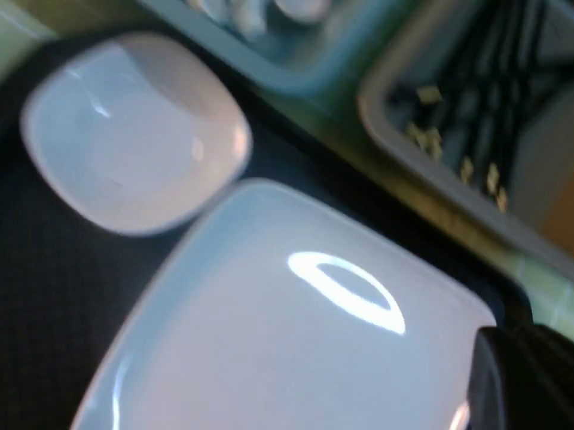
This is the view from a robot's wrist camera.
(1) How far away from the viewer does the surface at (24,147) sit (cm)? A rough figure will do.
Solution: approx. 37 centimeters
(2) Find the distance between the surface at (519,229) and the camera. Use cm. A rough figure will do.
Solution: approx. 34 centimeters
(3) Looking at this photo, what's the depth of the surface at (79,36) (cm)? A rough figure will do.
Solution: approx. 39 centimeters
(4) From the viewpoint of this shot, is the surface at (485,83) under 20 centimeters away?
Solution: no
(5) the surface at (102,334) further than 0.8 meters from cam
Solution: no
